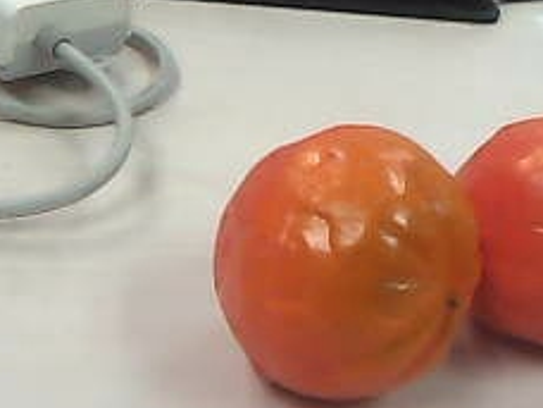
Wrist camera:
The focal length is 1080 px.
is the tomato at (346, 242) over 10 cm wide
Reply YES or NO.
Answer: NO
For this image, determine the depth of the tomato at (346, 242).
Answer: 28.3 cm
